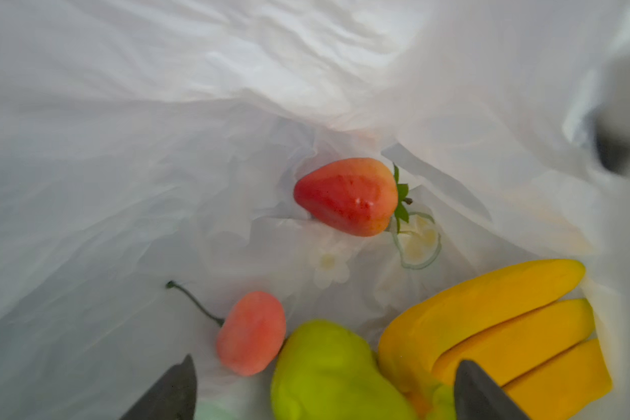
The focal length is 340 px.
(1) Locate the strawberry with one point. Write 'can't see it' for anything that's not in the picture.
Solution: (344, 196)
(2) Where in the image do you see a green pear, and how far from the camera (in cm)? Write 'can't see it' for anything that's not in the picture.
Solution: (334, 390), 18.1 cm
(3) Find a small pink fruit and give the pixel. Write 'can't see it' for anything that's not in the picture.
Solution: (251, 332)
